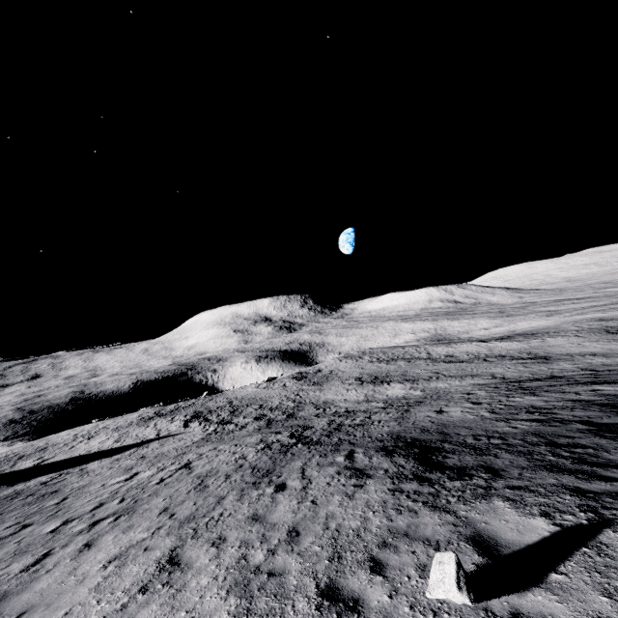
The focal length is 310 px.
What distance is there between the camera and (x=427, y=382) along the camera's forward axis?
35.1 m

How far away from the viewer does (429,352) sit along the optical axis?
59.2 meters

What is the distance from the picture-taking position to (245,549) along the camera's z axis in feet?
22.9

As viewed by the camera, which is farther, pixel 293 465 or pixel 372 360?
pixel 372 360

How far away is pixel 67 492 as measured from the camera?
53.2ft

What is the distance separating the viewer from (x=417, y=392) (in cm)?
3094

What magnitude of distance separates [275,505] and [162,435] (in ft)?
88.7

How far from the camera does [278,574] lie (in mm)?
5879

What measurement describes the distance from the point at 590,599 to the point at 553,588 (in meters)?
0.40

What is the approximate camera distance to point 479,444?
11492mm

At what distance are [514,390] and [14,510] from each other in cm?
3061

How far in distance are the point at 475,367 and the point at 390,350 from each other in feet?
103

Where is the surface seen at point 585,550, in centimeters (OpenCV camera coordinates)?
(434, 379, 484)

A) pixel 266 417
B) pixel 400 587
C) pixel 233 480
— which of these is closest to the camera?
pixel 400 587

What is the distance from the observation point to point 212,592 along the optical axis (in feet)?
18.7

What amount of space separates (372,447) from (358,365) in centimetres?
4546

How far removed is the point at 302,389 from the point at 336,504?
123 ft

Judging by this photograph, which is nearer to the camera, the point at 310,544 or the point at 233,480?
the point at 310,544

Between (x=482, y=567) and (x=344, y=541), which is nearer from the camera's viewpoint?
(x=482, y=567)

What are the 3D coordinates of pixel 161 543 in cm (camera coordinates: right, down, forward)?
(-389, 618, 816)

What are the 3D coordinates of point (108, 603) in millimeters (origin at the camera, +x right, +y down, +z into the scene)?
(-3921, 5773, 6047)

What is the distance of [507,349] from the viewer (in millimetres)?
50844

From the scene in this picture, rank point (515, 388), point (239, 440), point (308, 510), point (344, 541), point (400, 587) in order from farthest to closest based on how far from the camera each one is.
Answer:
point (515, 388), point (239, 440), point (308, 510), point (344, 541), point (400, 587)
